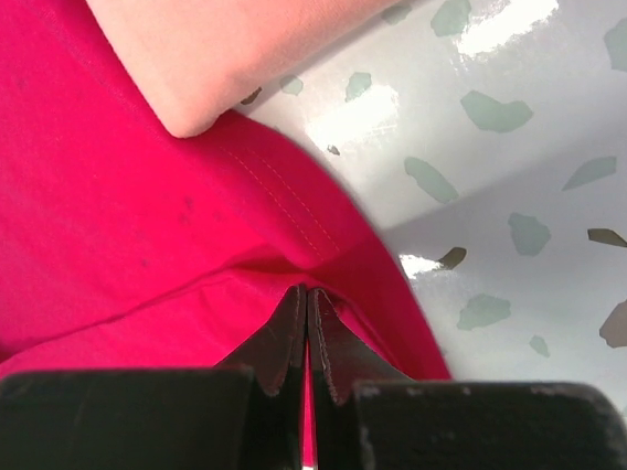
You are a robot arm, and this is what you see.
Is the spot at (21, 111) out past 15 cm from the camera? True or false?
true
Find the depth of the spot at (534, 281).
13.4 cm
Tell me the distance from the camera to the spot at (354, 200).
15.4 cm
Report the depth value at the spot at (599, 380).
13.6 cm
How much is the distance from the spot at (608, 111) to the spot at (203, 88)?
10.7 cm
